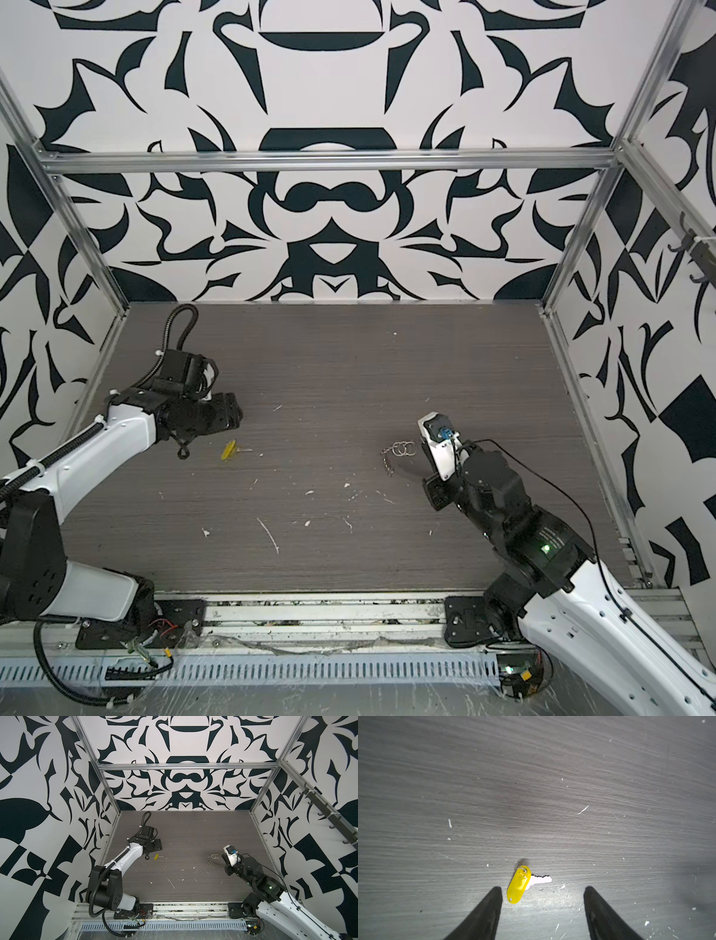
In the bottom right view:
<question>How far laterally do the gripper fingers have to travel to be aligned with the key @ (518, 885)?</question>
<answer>left 0.029 m</answer>
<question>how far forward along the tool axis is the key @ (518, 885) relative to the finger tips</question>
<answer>0.052 m</answer>
